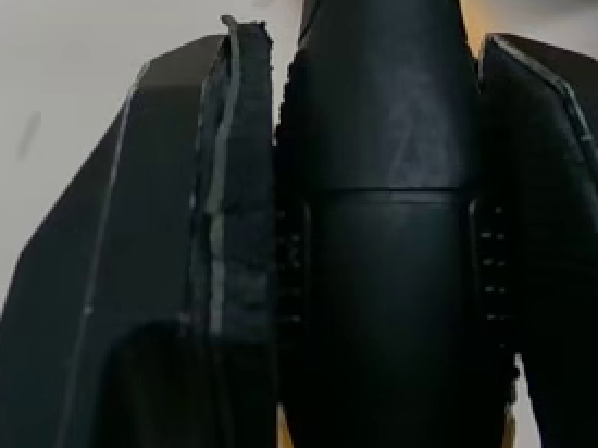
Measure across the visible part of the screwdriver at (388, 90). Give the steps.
True size ~ 1.9 cm
Edges: (286, 93), (477, 89)
Apparent size = sqrt((477 - 286)**2 + (93 - 89)**2) = 191 px
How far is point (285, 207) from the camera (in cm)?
8.0
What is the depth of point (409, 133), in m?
0.078
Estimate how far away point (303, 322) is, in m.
0.075
